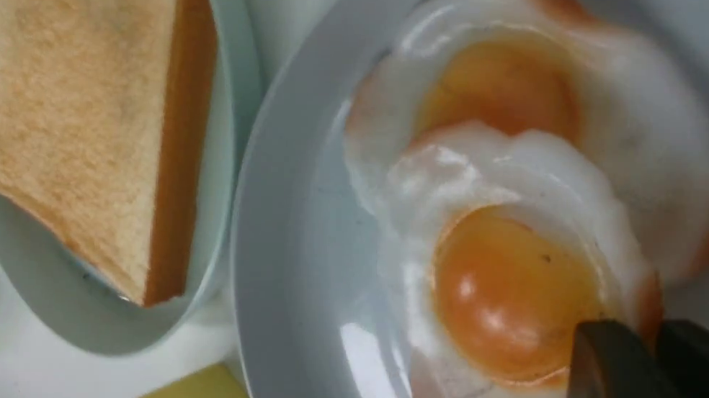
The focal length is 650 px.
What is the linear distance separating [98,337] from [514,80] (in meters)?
0.199

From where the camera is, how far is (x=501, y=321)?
122mm

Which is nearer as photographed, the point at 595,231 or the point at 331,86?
the point at 595,231

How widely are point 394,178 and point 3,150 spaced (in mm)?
196

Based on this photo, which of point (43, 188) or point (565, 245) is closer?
point (565, 245)

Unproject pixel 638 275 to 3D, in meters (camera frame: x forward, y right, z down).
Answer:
(0.112, 0.049, 0.013)

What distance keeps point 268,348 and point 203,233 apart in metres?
0.052

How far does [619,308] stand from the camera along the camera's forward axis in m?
0.111

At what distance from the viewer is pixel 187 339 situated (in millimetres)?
247

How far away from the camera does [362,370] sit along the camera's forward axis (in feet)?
0.620

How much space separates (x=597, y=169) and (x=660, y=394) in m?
0.048

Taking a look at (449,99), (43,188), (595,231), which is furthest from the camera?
(43,188)

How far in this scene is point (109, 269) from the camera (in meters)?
0.235

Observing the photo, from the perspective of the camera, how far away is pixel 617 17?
0.125 metres

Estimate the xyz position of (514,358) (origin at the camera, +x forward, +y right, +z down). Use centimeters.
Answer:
(12.4, 3.1, 3.1)

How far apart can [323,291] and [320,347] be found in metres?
0.017

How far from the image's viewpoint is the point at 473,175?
129mm

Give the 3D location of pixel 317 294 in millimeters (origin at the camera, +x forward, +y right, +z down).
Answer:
(192, -11, 28)

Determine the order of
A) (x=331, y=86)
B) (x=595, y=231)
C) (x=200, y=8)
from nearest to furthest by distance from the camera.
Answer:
(x=595, y=231) < (x=331, y=86) < (x=200, y=8)

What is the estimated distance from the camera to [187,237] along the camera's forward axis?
0.224 m

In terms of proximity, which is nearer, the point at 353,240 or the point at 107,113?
the point at 353,240

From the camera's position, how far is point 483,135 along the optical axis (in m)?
0.128
